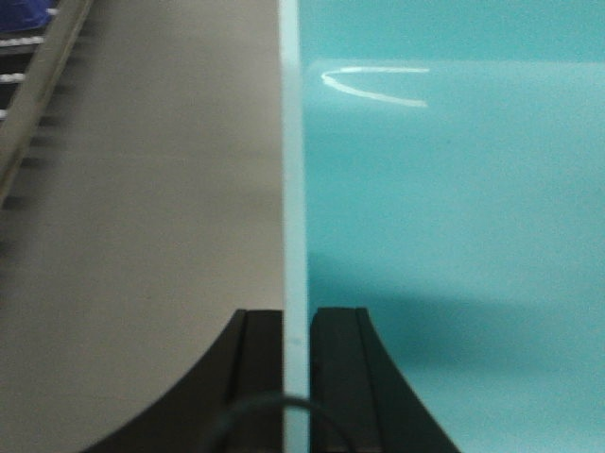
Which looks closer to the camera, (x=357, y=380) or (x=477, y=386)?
(x=357, y=380)

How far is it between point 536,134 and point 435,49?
5.4 centimetres

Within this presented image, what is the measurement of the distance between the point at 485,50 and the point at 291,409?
0.575 feet

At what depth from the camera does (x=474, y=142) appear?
193 mm

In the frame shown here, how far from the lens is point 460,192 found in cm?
18.6

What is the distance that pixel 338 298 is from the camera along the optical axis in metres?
0.177

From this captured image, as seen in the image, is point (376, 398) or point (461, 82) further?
point (461, 82)

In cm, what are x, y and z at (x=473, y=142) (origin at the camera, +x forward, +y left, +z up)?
(19.3, -7.5, 2.6)

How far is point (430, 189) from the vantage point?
7.35 inches

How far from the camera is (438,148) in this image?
19.3cm

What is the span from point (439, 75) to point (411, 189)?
53 millimetres

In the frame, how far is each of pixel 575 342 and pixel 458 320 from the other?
4.1cm

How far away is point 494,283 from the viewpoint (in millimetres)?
175

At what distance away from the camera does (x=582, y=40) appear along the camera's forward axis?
192 mm

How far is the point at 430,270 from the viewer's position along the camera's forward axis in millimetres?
176

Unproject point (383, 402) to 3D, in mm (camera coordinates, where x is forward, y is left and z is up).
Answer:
(73, -15, -31)

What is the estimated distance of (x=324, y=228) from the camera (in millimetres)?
187

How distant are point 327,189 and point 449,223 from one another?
49 millimetres

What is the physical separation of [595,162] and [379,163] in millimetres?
88

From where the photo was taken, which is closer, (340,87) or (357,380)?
(357,380)

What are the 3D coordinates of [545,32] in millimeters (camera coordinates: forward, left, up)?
(189, -103, 69)
